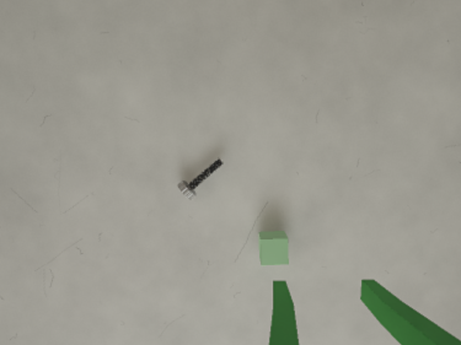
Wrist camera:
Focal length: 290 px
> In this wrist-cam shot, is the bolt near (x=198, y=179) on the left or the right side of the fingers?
Left.
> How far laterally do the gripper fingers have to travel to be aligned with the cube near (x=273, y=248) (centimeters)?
1.2 centimeters to the left.
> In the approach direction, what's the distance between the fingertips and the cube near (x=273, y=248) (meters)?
0.078 meters.
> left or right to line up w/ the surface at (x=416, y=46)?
Right.
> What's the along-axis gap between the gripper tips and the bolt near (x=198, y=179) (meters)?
0.089 meters.
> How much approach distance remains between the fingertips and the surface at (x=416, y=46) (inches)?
3.9 inches.
